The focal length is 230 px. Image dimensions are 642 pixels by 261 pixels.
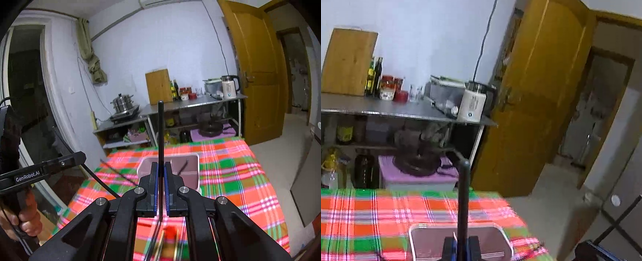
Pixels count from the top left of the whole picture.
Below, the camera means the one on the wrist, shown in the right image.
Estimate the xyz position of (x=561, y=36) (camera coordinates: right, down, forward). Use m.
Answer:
(0.643, -0.781, 1.636)

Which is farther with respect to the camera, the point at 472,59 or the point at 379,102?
the point at 472,59

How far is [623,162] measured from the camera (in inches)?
97.34

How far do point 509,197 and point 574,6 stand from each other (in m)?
1.847

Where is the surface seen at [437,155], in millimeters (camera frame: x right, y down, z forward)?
(-324, 180, 1653)

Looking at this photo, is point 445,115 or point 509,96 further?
point 509,96

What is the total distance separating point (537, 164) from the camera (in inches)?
83.28

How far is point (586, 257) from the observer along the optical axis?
0.159 m

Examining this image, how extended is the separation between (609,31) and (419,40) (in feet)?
8.875

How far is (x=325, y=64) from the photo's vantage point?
1175mm

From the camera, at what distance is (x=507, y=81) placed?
1553mm

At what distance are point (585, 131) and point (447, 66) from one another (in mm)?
3102

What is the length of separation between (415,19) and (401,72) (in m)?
0.404

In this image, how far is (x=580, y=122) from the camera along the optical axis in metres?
3.722

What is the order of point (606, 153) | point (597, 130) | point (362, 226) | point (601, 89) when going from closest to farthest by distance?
point (362, 226), point (606, 153), point (601, 89), point (597, 130)

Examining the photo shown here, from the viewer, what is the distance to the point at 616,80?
3.005 meters

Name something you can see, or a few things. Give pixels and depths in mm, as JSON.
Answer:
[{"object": "pink utensil holder", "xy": [431, 242], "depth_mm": 294}]

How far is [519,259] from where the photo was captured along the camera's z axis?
446mm
